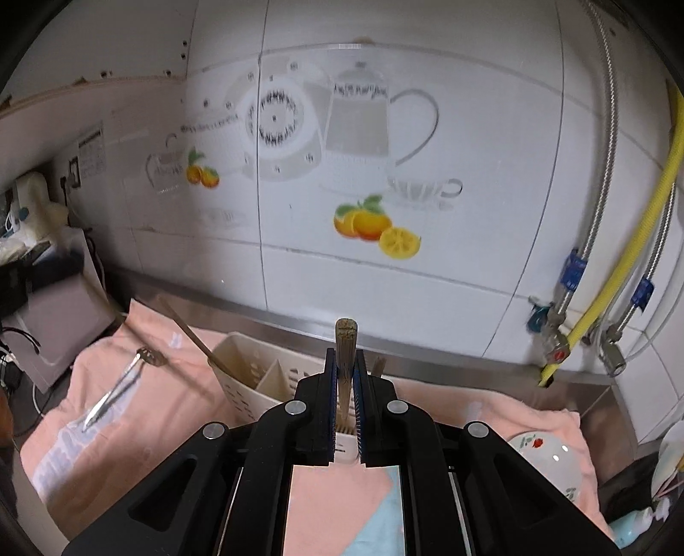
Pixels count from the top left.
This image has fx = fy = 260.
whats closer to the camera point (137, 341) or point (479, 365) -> Point (479, 365)
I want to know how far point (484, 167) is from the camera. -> About 21.2 cm
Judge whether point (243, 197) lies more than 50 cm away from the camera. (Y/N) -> N
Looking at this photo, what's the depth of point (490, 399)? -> About 32.4 cm
